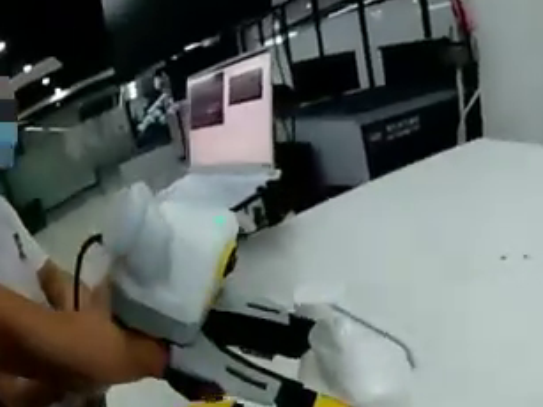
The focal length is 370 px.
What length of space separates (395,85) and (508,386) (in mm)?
3203

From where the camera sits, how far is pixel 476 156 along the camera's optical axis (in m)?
0.950

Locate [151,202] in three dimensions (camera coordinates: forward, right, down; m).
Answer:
(0.198, -0.067, -0.002)

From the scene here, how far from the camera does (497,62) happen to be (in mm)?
2169

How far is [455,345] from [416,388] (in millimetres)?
74

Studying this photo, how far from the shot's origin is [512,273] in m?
0.431

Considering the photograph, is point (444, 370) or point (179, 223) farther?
point (444, 370)

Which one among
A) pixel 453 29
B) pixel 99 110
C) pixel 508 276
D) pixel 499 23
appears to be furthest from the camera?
pixel 99 110

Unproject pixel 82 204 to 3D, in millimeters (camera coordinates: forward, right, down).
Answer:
(4803, -2721, -56)

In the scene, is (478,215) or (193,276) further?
(478,215)

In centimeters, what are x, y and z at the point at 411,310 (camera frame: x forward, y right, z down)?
(44.1, 17.5, 13.8)

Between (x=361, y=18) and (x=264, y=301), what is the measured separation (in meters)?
4.357

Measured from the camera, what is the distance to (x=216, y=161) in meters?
0.872

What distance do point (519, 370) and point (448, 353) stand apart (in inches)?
3.28

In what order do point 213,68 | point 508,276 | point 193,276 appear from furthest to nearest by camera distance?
1. point 213,68
2. point 508,276
3. point 193,276

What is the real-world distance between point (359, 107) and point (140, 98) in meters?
3.317

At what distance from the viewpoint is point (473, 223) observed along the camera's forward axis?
23.48 inches

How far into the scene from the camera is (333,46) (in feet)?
14.534

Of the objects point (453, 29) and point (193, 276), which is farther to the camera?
point (453, 29)

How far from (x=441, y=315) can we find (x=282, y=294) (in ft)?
0.832

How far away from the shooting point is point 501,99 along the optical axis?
224.0 cm

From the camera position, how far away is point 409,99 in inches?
94.10

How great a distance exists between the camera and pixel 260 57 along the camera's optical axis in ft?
2.294
